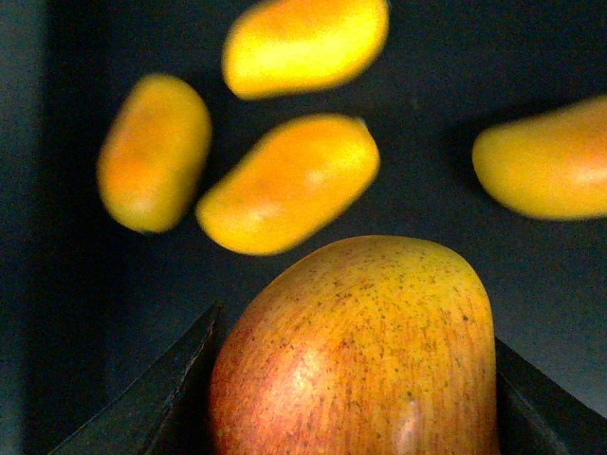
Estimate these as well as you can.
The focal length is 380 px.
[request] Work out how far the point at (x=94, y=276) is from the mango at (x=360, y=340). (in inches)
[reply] 10.0 inches
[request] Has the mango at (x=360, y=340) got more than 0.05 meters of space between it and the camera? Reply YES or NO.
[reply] YES
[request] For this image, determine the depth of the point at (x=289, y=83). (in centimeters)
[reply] 24.7 centimeters
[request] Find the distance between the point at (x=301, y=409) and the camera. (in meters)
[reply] 0.061 meters
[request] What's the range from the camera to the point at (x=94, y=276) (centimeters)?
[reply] 26.3 centimeters
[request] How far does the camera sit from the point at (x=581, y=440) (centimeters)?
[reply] 5.9 centimeters
